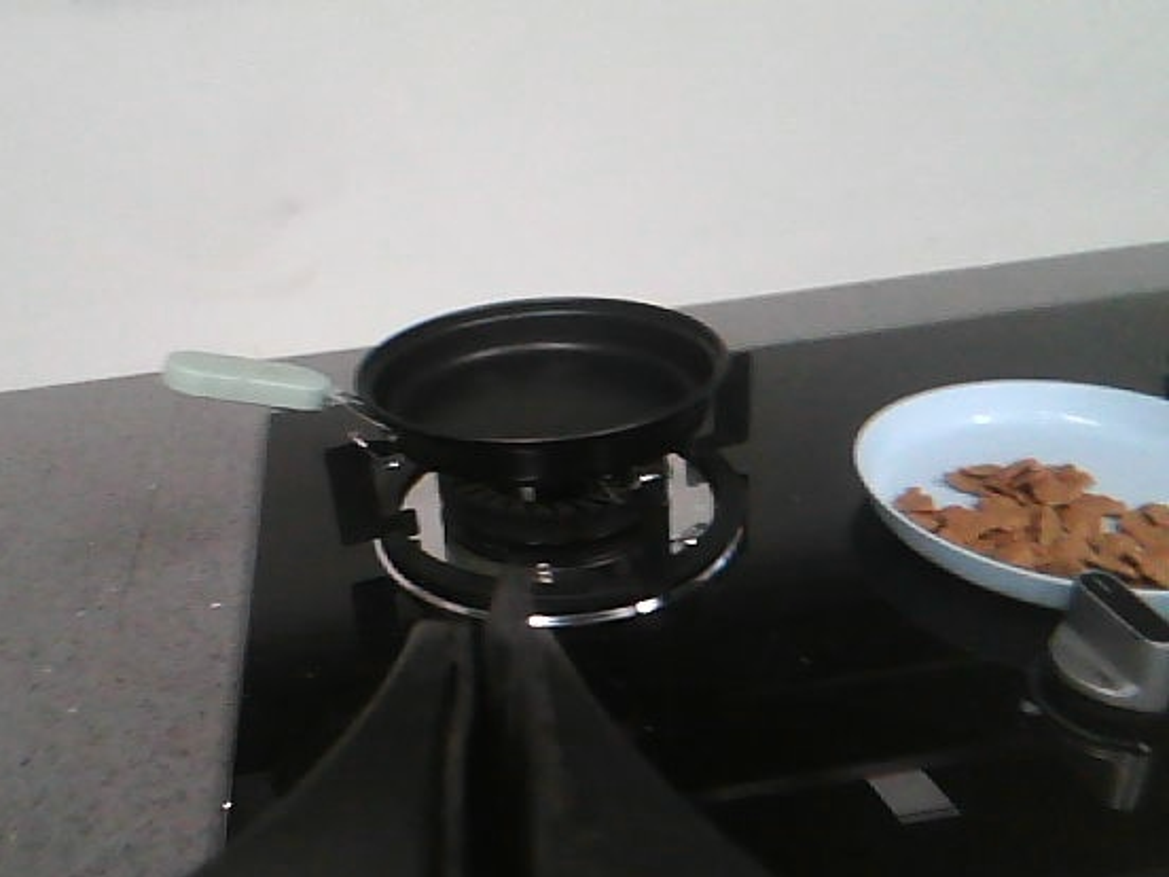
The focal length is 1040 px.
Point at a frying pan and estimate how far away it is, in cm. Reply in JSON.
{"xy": [564, 390], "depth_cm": 50.4}
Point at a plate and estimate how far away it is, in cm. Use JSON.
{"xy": [1110, 433], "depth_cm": 51.6}
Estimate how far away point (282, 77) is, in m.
0.65
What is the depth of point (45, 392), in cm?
71.1
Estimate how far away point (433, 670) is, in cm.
10.7
